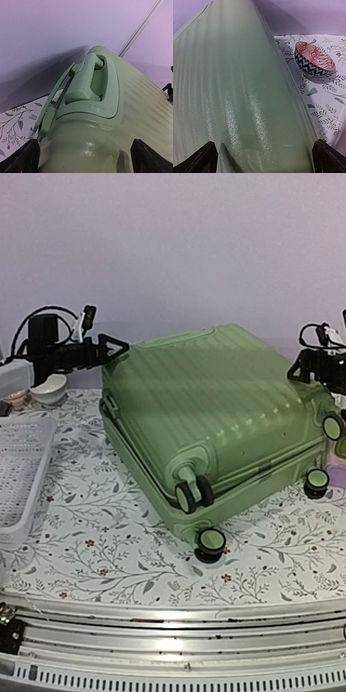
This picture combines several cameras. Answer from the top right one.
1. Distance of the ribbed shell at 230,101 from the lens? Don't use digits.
One hundred nine millimetres.
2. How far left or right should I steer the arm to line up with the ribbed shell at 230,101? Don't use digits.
Thirty-one millimetres left.
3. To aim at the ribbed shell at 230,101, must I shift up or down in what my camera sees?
Up.
